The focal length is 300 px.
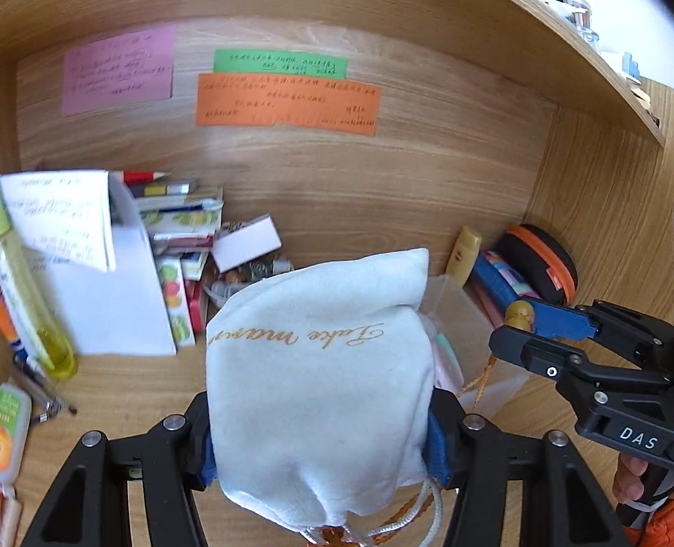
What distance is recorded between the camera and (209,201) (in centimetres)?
27.1

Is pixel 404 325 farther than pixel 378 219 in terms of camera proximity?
No

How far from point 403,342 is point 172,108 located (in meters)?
0.328

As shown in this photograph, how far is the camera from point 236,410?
7.6cm

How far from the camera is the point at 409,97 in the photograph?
32.0cm

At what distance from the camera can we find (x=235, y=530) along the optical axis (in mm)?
155

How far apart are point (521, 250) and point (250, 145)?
0.406 m

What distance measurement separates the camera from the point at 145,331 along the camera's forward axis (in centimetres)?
26.1

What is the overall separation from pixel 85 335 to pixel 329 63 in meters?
0.399

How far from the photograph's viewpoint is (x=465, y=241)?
422 millimetres

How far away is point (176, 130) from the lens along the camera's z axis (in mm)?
275

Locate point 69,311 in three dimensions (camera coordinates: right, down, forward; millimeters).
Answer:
(-274, 36, 219)

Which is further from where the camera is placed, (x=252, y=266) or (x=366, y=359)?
(x=252, y=266)

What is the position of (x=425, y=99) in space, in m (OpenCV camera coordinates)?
(0.112, -0.219, 0.325)

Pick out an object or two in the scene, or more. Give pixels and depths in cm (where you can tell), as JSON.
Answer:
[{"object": "white drawstring pouch", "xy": [321, 362], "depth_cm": 8.7}, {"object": "yellow-green spray bottle", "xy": [20, 284]}, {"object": "clear plastic bin", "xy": [469, 323]}, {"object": "small orange-labelled bottle", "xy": [1, 435]}]

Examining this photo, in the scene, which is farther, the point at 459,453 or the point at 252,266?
the point at 252,266

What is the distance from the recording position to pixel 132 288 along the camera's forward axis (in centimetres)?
23.1

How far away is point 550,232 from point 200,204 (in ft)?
1.670
